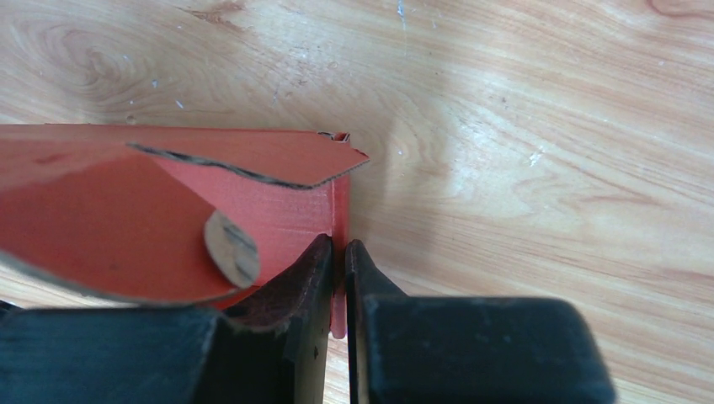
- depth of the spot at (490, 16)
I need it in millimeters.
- 130 millimeters.
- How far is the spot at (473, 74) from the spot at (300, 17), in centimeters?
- 7.1 centimeters.
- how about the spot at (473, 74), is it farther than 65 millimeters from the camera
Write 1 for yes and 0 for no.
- 1
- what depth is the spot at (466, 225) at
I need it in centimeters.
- 15.7 centimeters.
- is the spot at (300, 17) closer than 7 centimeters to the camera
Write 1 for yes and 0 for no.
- 0
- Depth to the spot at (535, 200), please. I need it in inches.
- 5.8 inches.
